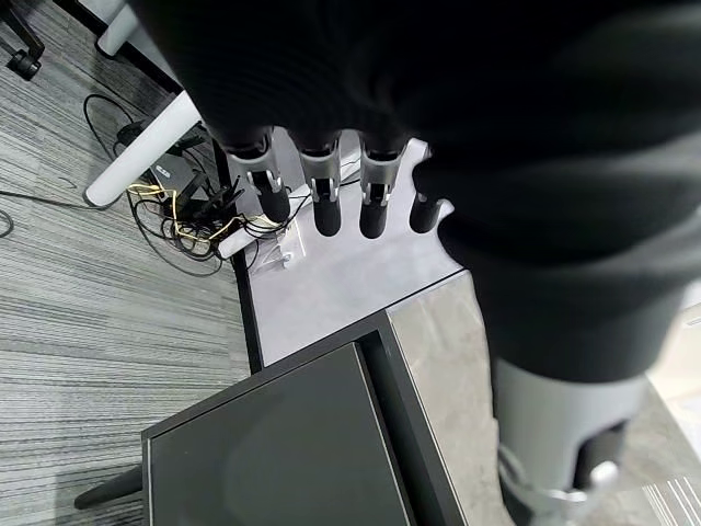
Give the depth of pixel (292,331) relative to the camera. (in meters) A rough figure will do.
Approx. 0.94 meters
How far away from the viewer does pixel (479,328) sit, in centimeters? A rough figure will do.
Approx. 32 centimeters
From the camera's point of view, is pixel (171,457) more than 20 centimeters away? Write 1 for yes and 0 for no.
1
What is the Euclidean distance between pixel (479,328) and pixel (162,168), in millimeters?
Approx. 993 millimeters
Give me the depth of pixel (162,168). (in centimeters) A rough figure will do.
Approx. 96 centimeters
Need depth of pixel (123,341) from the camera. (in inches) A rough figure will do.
Approx. 28 inches
